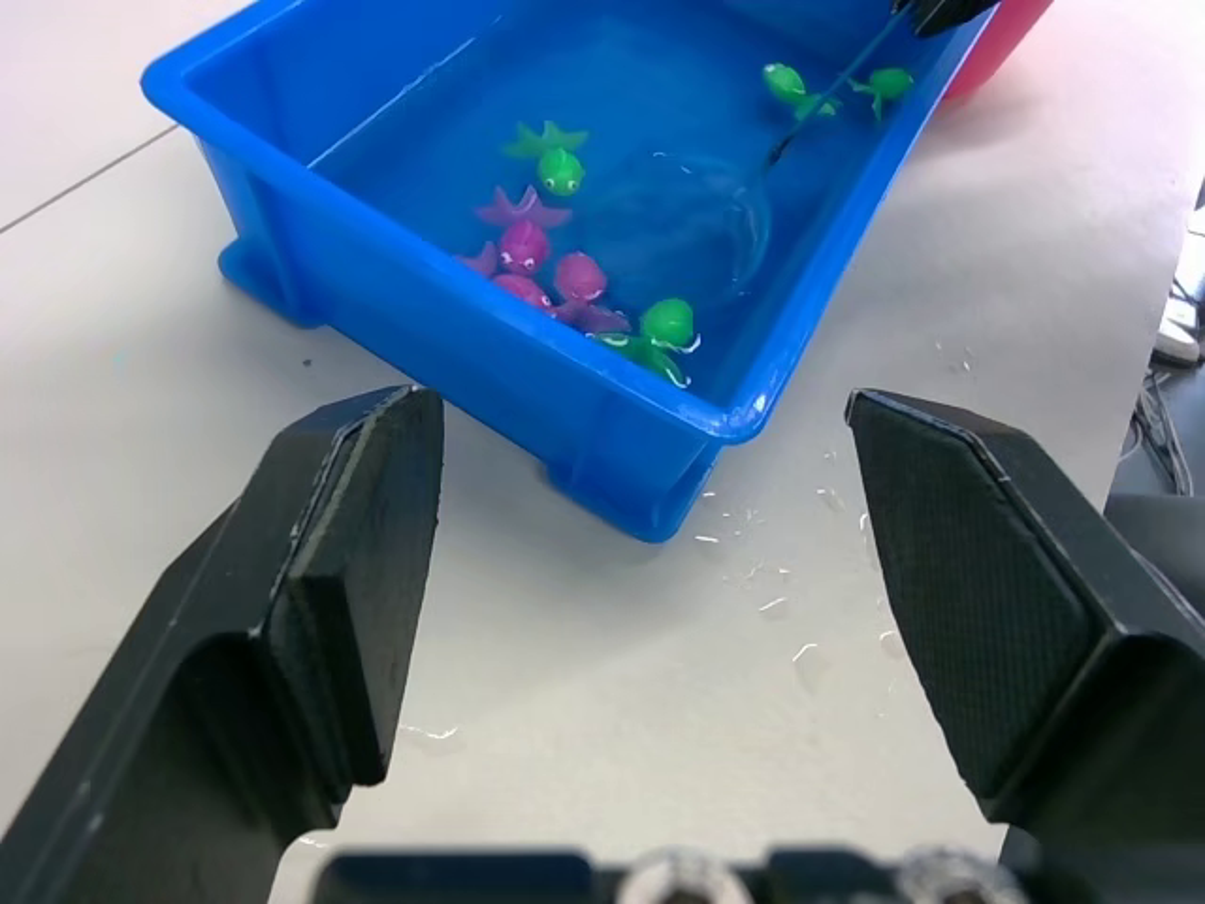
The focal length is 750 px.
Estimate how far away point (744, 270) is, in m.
0.295
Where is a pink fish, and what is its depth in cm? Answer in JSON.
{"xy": [524, 243], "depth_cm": 27.3}
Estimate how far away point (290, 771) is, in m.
0.064
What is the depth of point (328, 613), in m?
0.060
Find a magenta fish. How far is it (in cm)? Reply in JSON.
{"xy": [578, 281], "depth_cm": 26.7}
